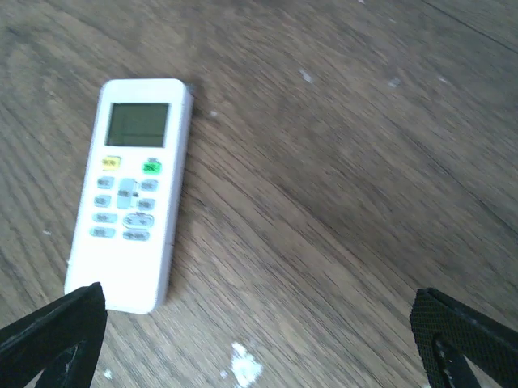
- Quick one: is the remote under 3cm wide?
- No
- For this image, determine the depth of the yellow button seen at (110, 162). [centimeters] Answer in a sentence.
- The camera is 17.9cm from the yellow button seen at (110, 162).
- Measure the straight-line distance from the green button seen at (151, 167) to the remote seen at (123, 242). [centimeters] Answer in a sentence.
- I get 4.3cm.
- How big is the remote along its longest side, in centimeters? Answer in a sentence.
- It's 13.0cm long.
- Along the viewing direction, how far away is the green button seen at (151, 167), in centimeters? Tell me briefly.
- Approximately 17.4cm.
